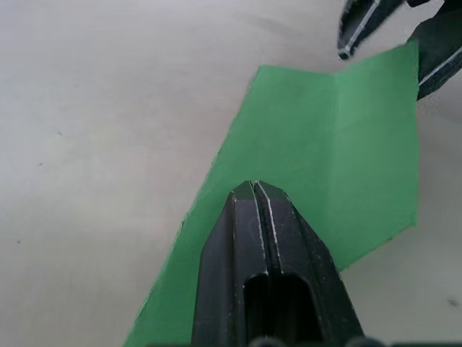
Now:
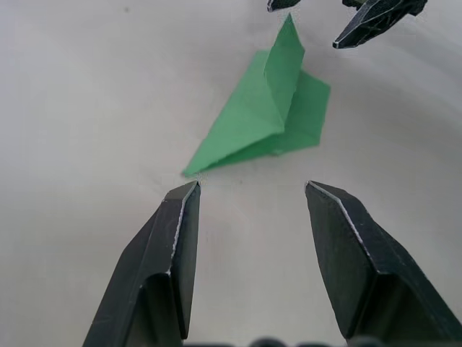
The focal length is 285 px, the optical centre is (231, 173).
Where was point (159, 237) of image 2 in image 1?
on the gripper
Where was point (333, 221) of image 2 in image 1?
on the gripper
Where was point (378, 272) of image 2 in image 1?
on the gripper
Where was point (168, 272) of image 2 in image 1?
on the gripper
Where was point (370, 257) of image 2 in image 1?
on the gripper
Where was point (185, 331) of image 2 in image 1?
on the gripper
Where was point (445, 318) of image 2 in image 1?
on the gripper
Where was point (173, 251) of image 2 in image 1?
on the gripper
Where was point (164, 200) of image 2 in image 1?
on the gripper
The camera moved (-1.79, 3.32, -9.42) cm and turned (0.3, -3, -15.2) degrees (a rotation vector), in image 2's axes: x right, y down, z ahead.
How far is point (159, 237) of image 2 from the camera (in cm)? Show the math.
Same point in image 1: it moves with the camera, so can't triangulate
Estimated depth ≈ 6.5 cm
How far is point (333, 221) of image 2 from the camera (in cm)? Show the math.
Same point in image 1: it moves with the camera, so can't triangulate
Estimated depth ≈ 7.7 cm
